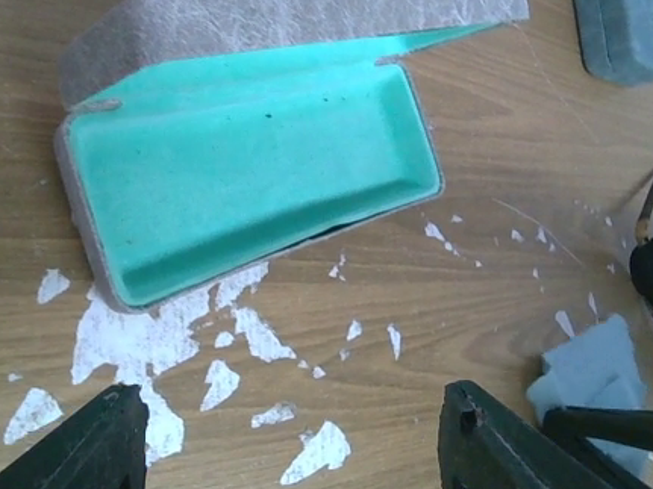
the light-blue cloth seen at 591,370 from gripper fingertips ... 30.4 centimetres.
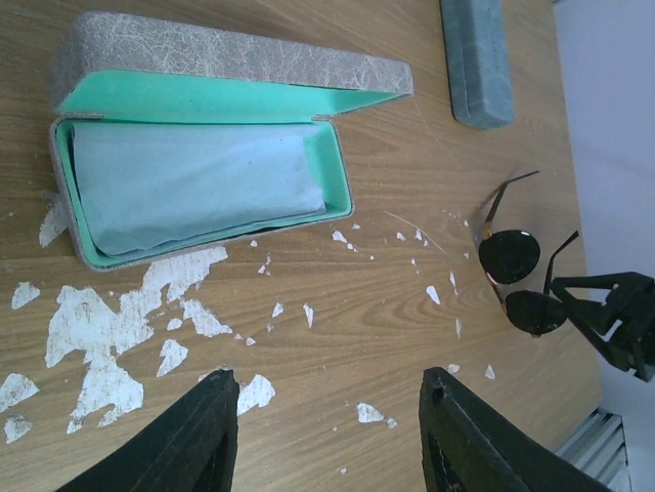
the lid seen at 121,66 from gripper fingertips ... 10.7 centimetres.
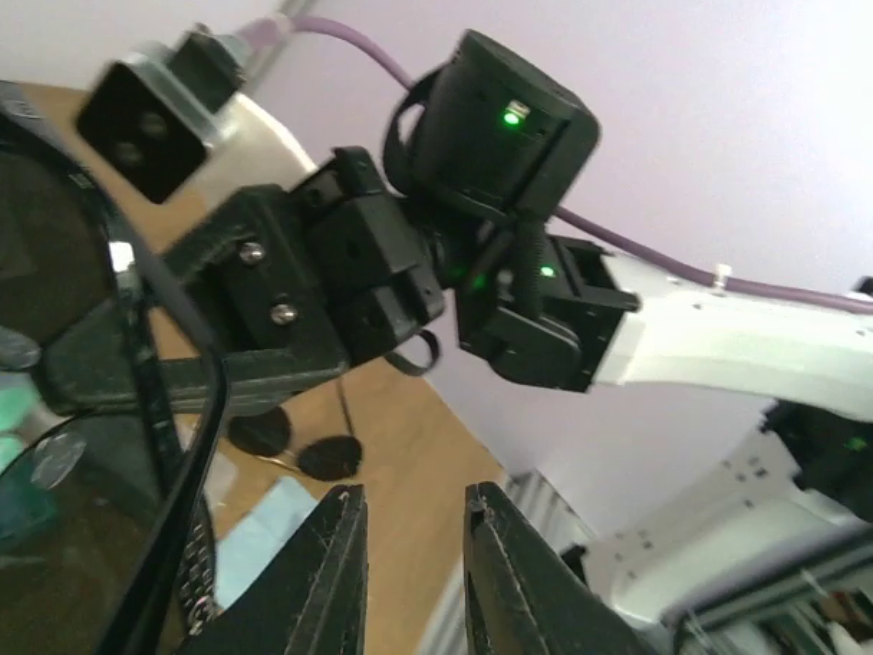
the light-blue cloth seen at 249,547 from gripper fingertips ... 39.8 centimetres.
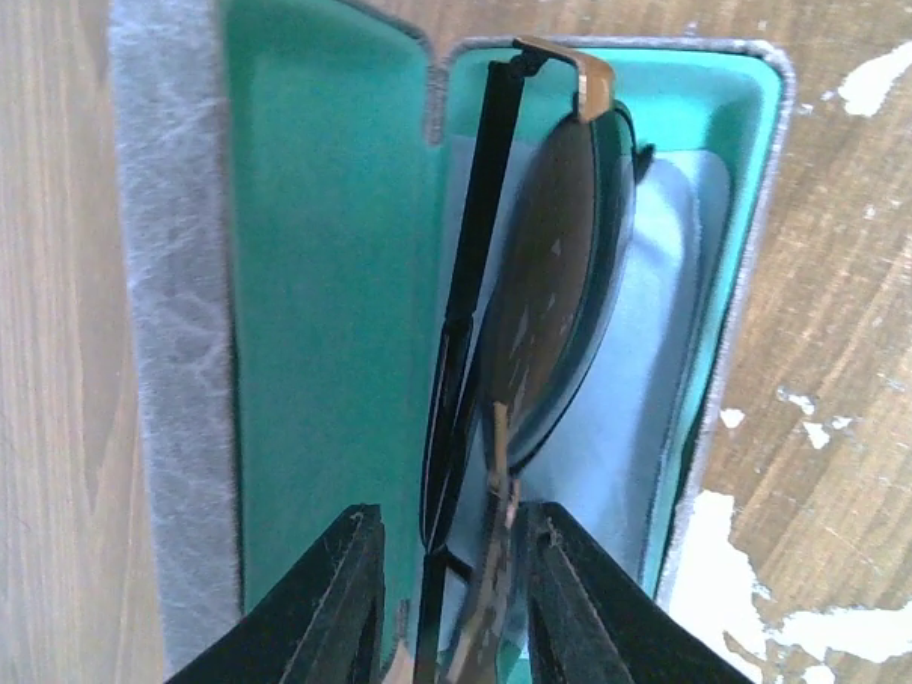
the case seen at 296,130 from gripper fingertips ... 6.7 centimetres.
